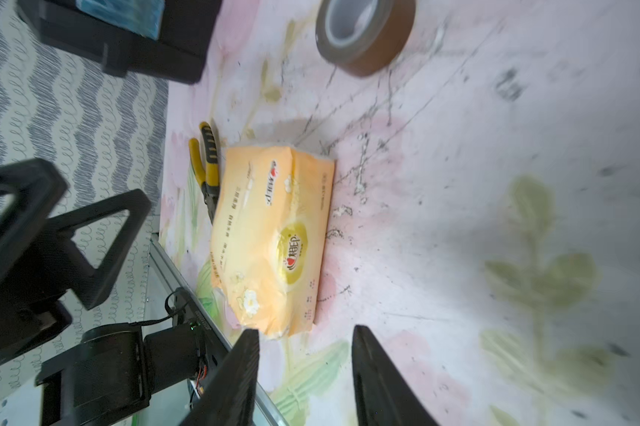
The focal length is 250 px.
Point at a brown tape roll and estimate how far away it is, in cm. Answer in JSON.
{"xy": [366, 12], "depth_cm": 14.1}
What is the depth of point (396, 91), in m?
0.154
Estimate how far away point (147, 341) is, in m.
0.312
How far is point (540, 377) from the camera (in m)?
0.106
